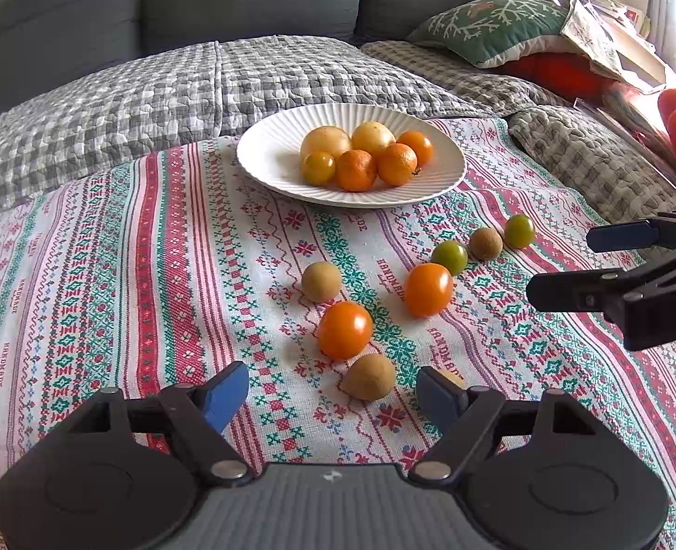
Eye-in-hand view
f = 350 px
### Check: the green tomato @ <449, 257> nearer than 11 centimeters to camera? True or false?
False.

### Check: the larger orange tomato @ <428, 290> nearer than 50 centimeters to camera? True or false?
True.

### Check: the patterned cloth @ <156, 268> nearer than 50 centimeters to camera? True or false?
True.

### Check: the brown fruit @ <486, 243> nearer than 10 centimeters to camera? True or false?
False.

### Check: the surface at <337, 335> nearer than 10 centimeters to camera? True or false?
False.

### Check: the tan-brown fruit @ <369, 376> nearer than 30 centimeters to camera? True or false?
True.

